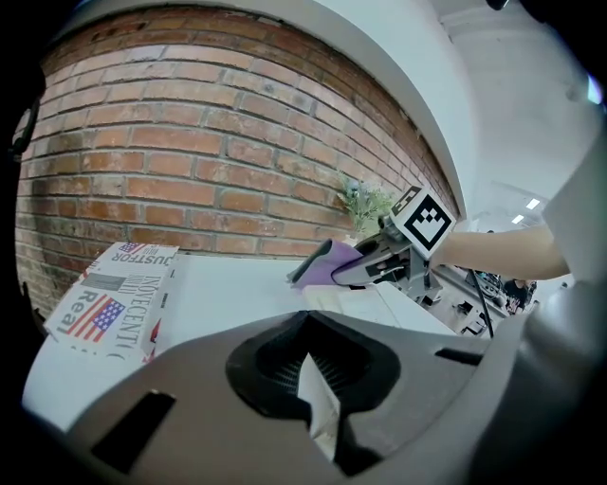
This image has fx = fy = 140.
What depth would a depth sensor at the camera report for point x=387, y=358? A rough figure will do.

Around 4 centimetres

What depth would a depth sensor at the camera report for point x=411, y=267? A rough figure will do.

Around 16 centimetres

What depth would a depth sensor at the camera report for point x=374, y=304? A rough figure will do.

Around 23 centimetres

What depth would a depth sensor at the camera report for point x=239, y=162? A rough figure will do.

Around 29 centimetres

